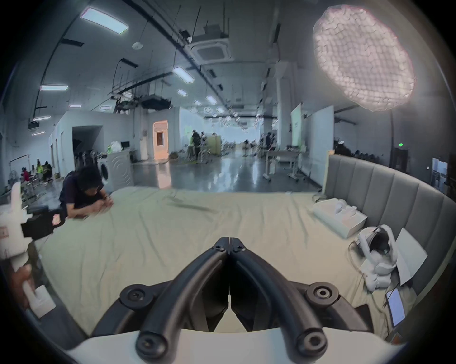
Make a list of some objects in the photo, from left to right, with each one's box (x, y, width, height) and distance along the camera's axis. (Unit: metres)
white washing machine: [97, 150, 37, 43]; 2.037 m
ceiling air conditioner: [141, 95, 30, 16]; 5.245 m
orange door: [153, 120, 16, 40]; 7.131 m
gray desk: [263, 150, 38, 32]; 3.251 m

